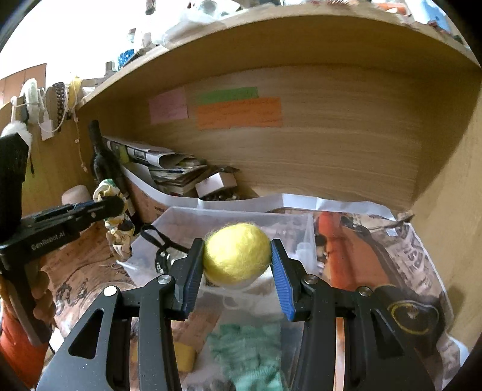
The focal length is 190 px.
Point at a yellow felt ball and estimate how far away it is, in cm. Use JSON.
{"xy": [236, 254], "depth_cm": 10.2}
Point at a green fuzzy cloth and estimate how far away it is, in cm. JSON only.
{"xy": [249, 352], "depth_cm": 13.2}
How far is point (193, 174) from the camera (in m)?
0.410
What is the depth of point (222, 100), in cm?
37.8
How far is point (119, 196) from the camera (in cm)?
17.4
